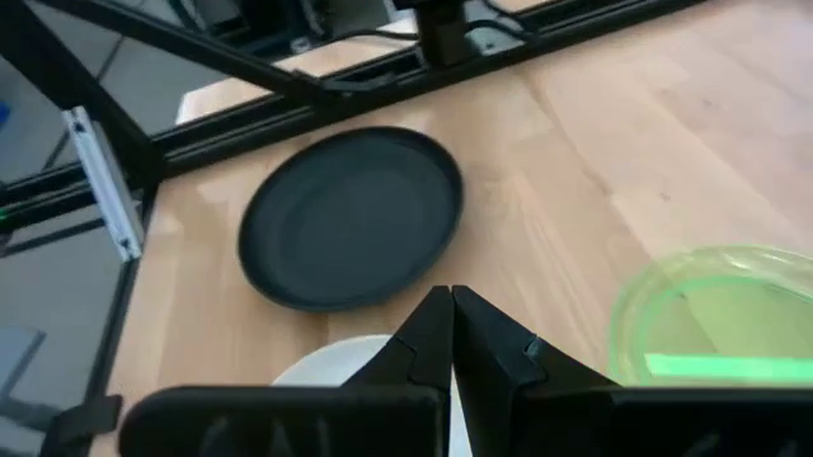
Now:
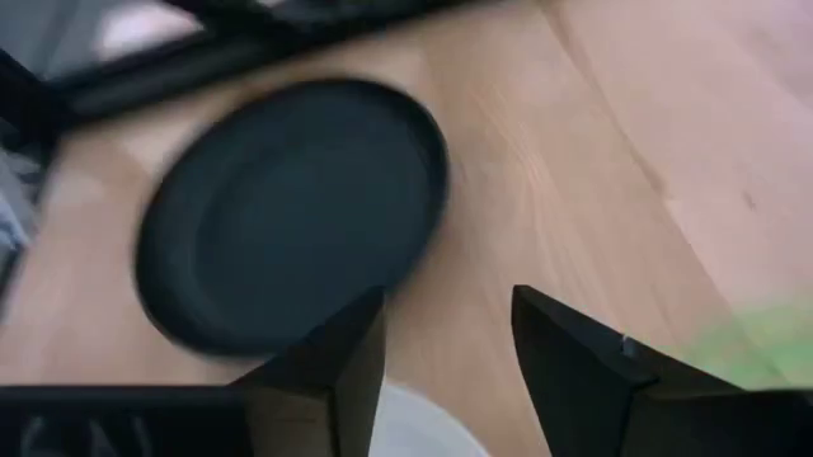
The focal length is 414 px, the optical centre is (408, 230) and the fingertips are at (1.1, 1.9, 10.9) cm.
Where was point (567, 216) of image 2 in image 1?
[545, 212]
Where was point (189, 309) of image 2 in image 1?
[277, 281]
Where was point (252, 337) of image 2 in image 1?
[325, 298]
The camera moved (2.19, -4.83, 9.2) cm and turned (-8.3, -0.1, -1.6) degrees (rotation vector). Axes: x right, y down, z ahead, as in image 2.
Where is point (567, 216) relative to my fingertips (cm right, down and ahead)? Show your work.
In image 1: (545, 212)
Lens distortion: small
With the camera's turn undone = (545, 212) rotated by (8.3, 0.1, 1.6) degrees = (549, 155)
Disparity in y = 155 - 216 = -61 px
Pixels from centre = 155 - 230 = -75 px
Depth = (focal length * move down - pixels from centre * move ahead) / disparity = (414 * (-4.83) - (-75) * 9.2) / (-61) = (-1999.62 - (-690)) / (-61) = -1309.62 / (-61) = 21.5 cm
Right of the camera = (x - centre x) * depth / focal length = (567 - 408) * 21.5 / 414 = 8.3 cm
Down from the camera = (y - centre y) * depth / focal length = (216 - 230) * 21.5 / 414 = -0.7 cm
From the fingertips = (right, down, depth) - fingertips = (8.3, -0.7, 21.5) - (1.1, 1.9, 10.9) = (7.2, -2.6, 10.6) cm
Would the fingertips close on that exact spot? no
